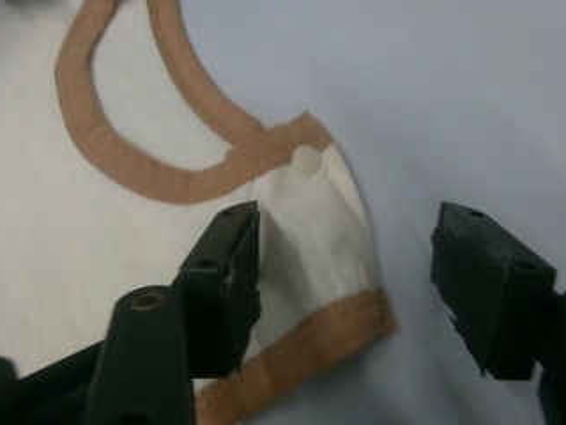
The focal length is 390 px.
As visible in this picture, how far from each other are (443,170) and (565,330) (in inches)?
2.57

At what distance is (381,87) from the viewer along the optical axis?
130 millimetres

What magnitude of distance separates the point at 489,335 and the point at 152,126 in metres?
0.117

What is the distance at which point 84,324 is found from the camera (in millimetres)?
108

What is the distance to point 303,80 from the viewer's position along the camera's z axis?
0.135 meters

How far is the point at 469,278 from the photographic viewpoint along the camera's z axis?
0.241ft

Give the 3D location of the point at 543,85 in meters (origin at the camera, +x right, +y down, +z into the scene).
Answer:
(0.088, -0.043, 0.123)

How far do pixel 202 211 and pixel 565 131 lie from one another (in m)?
0.116

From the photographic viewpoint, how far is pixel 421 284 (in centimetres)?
10.2

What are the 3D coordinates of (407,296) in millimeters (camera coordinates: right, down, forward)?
(34, 23, 101)

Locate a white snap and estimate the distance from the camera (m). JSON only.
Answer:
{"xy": [306, 160], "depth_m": 0.101}

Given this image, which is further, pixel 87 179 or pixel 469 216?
pixel 87 179

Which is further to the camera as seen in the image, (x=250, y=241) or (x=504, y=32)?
(x=504, y=32)

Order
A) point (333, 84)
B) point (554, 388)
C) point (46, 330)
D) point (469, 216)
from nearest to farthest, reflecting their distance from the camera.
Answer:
1. point (554, 388)
2. point (469, 216)
3. point (46, 330)
4. point (333, 84)

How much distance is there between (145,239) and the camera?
117 mm

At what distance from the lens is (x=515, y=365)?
0.066 meters

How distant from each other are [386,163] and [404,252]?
0.095 ft

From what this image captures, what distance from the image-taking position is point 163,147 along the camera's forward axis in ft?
0.425
